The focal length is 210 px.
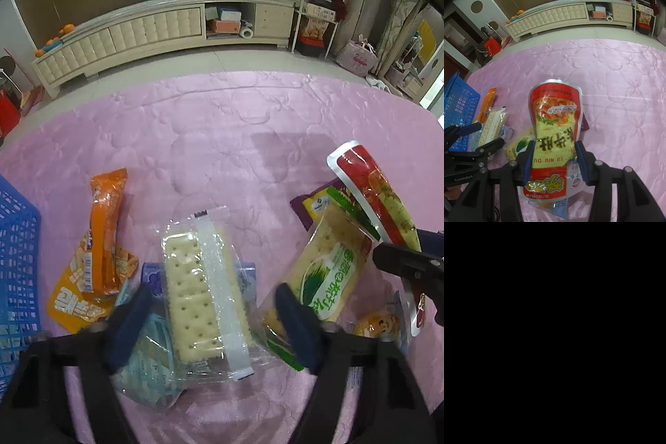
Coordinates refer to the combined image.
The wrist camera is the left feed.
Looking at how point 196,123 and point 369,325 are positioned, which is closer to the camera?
point 369,325

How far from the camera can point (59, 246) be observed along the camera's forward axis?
0.498 ft

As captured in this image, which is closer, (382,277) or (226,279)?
(226,279)

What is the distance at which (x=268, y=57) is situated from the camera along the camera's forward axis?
98.9 cm

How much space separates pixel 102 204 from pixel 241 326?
0.126 meters

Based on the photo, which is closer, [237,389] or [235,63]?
[237,389]

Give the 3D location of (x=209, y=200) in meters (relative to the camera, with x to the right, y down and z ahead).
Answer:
(-0.010, -0.018, 0.169)

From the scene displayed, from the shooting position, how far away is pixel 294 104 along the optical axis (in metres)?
0.216

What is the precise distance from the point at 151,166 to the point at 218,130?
75mm

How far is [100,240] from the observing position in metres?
0.129

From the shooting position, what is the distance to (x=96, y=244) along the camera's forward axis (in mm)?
127

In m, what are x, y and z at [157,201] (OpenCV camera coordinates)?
(-0.054, -0.017, 0.168)

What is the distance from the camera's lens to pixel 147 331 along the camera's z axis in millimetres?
107

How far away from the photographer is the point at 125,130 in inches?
7.78

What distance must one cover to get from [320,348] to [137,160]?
200 mm

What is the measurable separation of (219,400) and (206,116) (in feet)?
0.854

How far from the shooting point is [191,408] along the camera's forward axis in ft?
0.361
